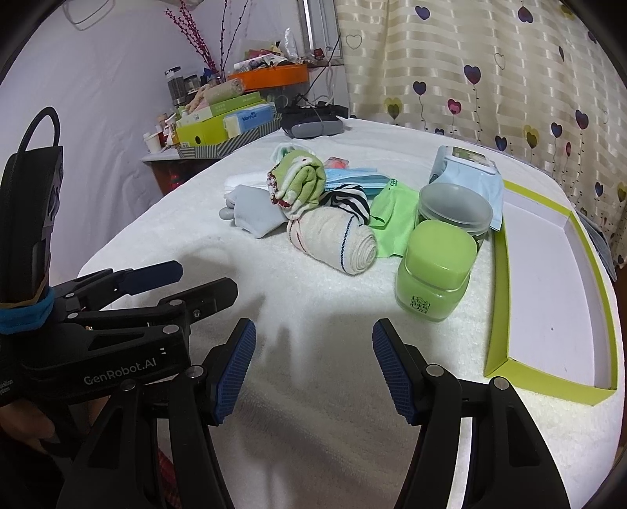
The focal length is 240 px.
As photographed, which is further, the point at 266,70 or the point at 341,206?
the point at 266,70

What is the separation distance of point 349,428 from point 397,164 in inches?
15.06

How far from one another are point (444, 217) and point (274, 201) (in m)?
0.137

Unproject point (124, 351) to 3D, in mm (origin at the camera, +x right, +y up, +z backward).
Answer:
(-69, -33, -65)

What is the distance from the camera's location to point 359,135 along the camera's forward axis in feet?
1.619

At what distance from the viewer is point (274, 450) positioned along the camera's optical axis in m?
0.114

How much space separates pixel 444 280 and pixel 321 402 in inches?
4.27

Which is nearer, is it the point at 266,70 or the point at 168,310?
the point at 168,310

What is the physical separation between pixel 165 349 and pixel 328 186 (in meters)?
0.235

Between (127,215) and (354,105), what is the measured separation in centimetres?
110.0

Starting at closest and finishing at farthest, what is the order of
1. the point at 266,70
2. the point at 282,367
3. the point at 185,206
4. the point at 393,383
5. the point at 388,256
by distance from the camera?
the point at 393,383
the point at 282,367
the point at 388,256
the point at 185,206
the point at 266,70

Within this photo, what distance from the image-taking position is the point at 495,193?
19.2 cm

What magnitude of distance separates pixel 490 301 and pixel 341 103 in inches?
33.36

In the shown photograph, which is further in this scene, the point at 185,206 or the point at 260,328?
the point at 185,206

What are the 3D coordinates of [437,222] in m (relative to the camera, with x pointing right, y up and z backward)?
(0.090, 0.029, -0.156)

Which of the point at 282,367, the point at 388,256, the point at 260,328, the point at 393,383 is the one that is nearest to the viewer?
the point at 393,383

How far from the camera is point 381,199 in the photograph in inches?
9.61

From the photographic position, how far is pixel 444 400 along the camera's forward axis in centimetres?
5.8

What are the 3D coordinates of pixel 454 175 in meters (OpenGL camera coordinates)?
(0.148, 0.090, -0.208)

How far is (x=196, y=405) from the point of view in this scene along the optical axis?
0.058 m

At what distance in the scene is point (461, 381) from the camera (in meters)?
0.070

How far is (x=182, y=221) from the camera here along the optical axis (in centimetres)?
31.3

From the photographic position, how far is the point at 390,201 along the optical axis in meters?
0.230
